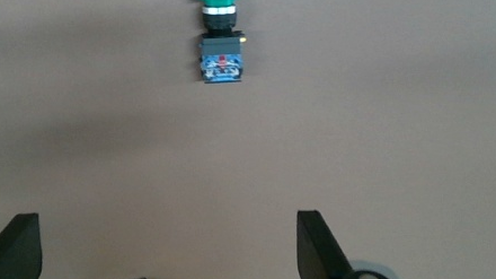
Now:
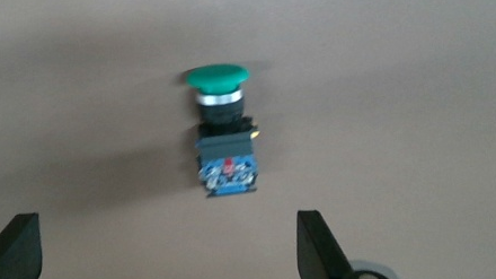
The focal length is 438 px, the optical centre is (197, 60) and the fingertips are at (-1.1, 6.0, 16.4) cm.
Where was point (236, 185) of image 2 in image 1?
[226, 76]
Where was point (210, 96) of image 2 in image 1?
[212, 8]
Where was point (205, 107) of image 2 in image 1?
[208, 16]
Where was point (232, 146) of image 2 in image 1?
[226, 46]
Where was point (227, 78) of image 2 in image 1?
out of view
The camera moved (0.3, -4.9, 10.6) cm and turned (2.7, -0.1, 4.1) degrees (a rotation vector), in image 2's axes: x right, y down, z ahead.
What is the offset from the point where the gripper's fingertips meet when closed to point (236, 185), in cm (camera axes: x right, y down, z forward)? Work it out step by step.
In image 1: (226, 76)
Lens distortion: small
With the camera's turn undone = (226, 76) rotated by (-2.7, 0.1, -4.1) degrees = (229, 95)
Parallax in y = 95 - 185 = -90 px
Pixels from centre = 95 - 60 = 35 px
Depth = (focal length * move down - pixels from centre * move ahead) / parallax = (438 * (-4.9) - 35 * 10.6) / (-90) = (-2146.2 - 371) / (-90) = -2517.2 / (-90) = 28.0 cm
Right of the camera = (x - centre x) * depth / focal length = (236 - 197) * 28.0 / 438 = 2.5 cm
Down from the camera = (y - centre y) * depth / focal length = (185 - 60) * 28.0 / 438 = 8.0 cm
Offset = (right, down, depth) - fingertips = (2.5, 8.0, 28.0) - (-1.1, 6.0, 16.4) = (3.6, 2.0, 11.6) cm
If I closed now, would that point be between the fingertips? no
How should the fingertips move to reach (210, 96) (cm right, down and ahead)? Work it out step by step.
In image 1: (212, 8)
Lens distortion: small
With the camera's turn undone = (212, 8) rotated by (-2.7, 0.1, -4.1) degrees = (210, 28)
Parallax in y = 28 - 96 = -68 px
Pixels from centre = 28 - 60 = -32 px
Depth = (focal length * move down - pixels from centre * move ahead) / parallax = (438 * (-4.9) - (-32) * 10.6) / (-68) = (-2146.2 - (-339.2)) / (-68) = -1807 / (-68) = 26.6 cm
Right of the camera = (x - centre x) * depth / focal length = (210 - 197) * 26.6 / 438 = 0.8 cm
Down from the camera = (y - centre y) * depth / focal length = (96 - 60) * 26.6 / 438 = 2.2 cm
Offset = (right, down, depth) - fingertips = (0.8, 2.2, 26.6) - (-1.1, 6.0, 16.4) = (1.9, -3.8, 10.2) cm
If I closed now, would that point be between the fingertips? no
